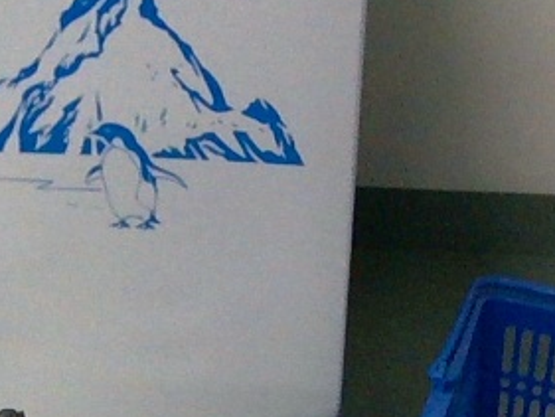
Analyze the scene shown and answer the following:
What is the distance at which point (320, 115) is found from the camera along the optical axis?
56.1 cm

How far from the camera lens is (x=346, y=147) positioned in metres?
0.561

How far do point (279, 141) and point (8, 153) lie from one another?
0.198m

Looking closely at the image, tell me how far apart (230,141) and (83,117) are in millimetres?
105

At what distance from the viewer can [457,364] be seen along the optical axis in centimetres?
57.6

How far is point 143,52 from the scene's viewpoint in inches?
21.57

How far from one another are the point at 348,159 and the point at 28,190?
24.4cm

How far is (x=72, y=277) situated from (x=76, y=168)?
0.322ft

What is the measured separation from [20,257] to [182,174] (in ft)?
0.513

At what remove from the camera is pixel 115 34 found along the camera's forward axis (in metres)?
0.537

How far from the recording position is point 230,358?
2.169ft

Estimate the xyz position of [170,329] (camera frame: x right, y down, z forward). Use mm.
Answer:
(-88, 100, 648)

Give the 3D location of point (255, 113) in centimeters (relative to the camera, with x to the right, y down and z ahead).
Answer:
(-1.5, -6.5, 55.2)

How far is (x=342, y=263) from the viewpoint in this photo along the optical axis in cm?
61.4

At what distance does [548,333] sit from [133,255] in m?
0.344

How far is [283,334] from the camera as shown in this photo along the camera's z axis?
25.62 inches

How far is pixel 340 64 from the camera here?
542 mm

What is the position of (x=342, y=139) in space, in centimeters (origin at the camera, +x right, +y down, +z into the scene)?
(4.6, -4.8, 55.8)
